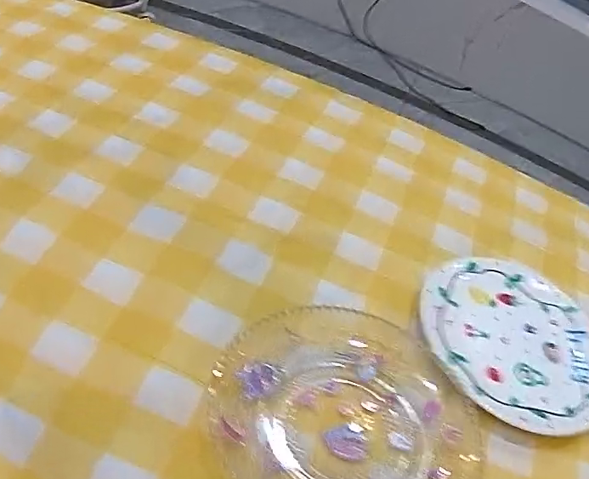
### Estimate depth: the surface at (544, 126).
The camera is 158.1 cm from the surface at (544, 126).

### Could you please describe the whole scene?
A table is covered with a yellow and white checked cloth. Near the bottom right are a clear plate with colourful decorations and a white plate painted with fruit and green leaves. Behind the table, dark cables run along a grey surface.

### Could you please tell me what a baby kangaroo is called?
A baby kangaroo is called a joey.

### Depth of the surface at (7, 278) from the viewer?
32.3 cm or so.

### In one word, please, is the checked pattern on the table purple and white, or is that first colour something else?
Yellow

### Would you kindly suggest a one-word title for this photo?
Plates

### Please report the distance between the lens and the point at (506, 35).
Maybe 148.3 cm.

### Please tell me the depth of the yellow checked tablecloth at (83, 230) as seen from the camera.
Approximately 36.2 cm.

